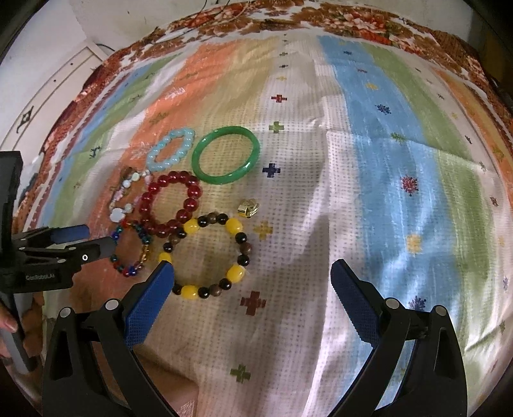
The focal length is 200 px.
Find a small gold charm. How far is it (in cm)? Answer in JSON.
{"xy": [248, 207], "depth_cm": 16.4}
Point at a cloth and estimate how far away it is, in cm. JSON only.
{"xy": [385, 162], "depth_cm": 16.2}
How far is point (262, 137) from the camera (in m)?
0.197
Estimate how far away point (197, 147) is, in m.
0.207
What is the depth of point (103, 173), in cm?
23.2
